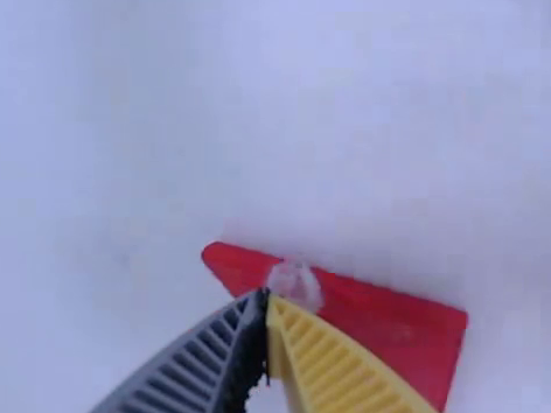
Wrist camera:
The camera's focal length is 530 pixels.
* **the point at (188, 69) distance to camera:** 5.1 in
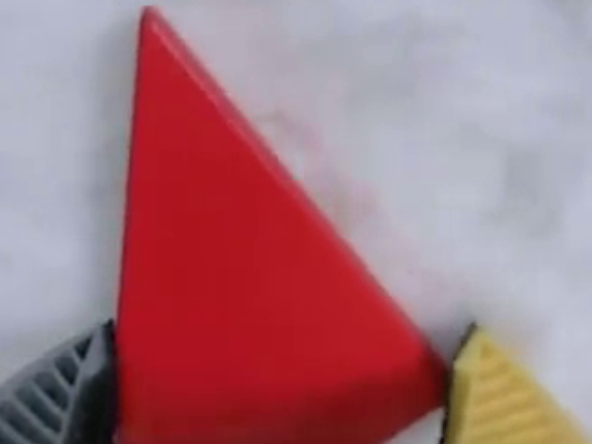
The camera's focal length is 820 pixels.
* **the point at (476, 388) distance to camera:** 4.3 in
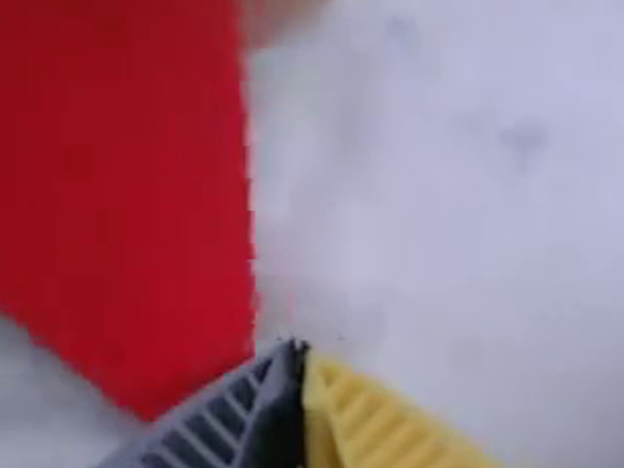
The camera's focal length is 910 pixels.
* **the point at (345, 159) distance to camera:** 5.1 in
